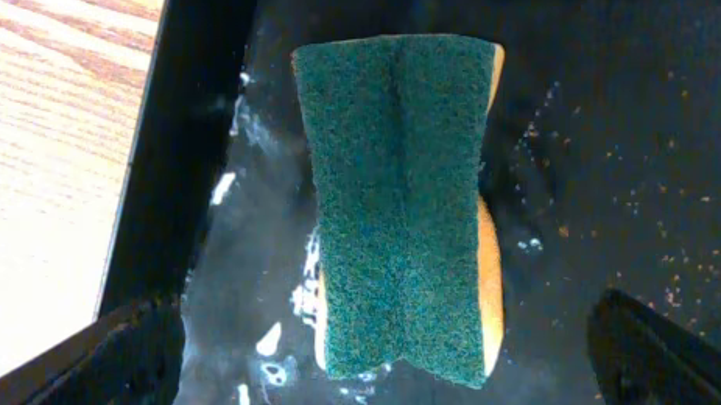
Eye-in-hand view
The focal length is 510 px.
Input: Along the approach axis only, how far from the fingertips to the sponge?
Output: Approx. 5.7 cm
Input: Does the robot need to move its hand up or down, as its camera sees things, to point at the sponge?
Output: Up
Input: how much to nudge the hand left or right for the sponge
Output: Right by 0.4 cm
